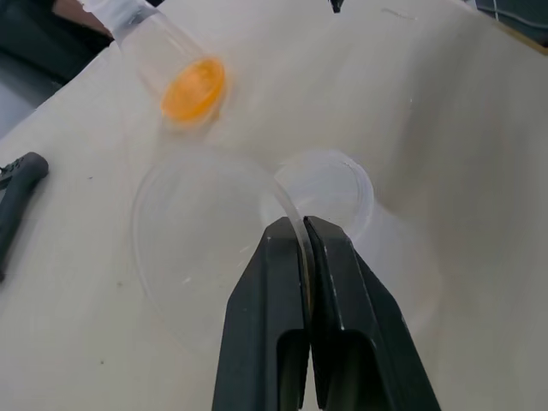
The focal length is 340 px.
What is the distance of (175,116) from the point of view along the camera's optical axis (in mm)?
430

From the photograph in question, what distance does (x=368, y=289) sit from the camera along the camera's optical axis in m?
0.065

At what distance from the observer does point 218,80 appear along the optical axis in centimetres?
42.1

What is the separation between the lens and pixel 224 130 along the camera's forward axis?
0.386 meters

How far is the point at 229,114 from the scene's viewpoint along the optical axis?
0.395 m

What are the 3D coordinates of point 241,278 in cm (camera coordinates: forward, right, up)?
(7.0, -0.6, -1.4)

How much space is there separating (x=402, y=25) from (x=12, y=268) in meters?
0.598

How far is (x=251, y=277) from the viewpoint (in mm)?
68

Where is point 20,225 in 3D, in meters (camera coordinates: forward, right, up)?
(0.539, -0.405, -0.026)

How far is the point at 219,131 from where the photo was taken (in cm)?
38.9

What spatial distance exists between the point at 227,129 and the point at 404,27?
214mm

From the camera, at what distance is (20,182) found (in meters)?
0.527

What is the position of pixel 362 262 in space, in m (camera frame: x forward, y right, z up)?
(0.071, 0.019, -0.011)

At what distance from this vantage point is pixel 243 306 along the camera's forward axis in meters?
0.063
